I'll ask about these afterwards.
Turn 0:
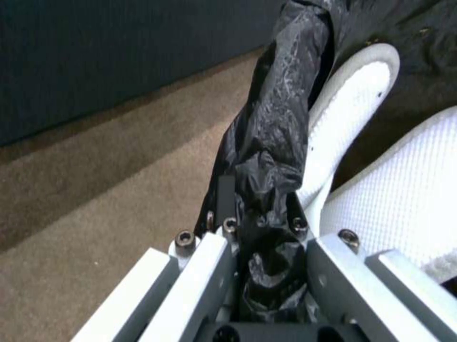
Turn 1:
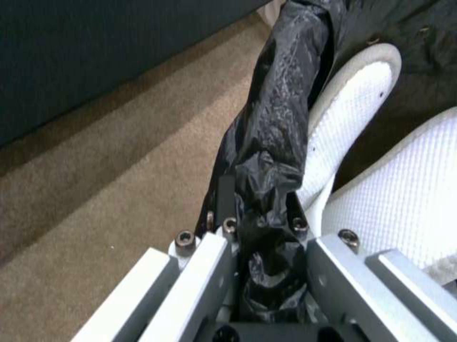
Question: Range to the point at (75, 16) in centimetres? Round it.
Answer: 25cm

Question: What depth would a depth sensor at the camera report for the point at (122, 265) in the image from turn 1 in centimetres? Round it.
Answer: 41cm

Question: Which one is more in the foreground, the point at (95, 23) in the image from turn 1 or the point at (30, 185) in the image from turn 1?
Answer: the point at (95, 23) in the image from turn 1

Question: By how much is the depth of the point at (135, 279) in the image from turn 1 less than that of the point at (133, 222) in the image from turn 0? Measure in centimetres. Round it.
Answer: 37cm

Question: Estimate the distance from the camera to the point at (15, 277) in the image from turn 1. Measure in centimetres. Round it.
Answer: 36cm

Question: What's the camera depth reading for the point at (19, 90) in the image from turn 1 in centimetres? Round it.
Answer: 25cm

